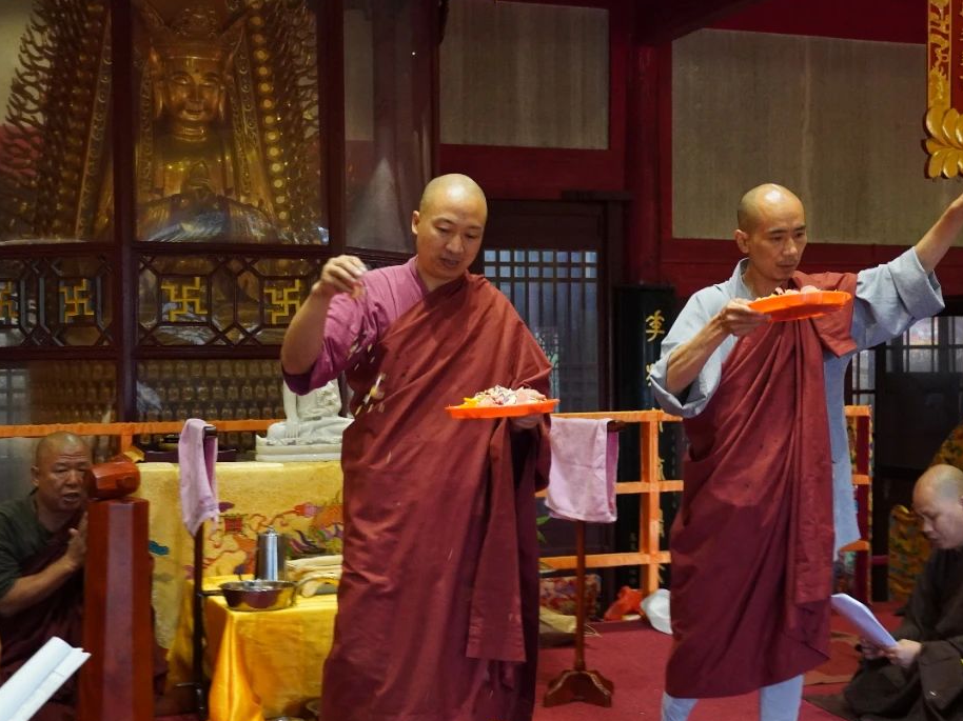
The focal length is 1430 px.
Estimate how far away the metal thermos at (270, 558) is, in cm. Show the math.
Edges: (272, 528), (268, 581)
Physical size across the line of sight ~ 17.7 cm
Size in the image = sqrt((272 - 268)**2 + (581 - 528)**2) = 53 px
Distance from the camera = focal length * physical size / size in the image = 1430 * 17.7 / 53 = 477.6 cm
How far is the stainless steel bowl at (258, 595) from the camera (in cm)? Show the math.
Edges: (221, 591), (296, 591)
Physical size across the line of sight ~ 24.5 cm
Size in the image = 296 - 221 = 75 px
Distance from the camera = focal length * physical size / size in the image = 1430 * 24.5 / 75 = 467.1 cm
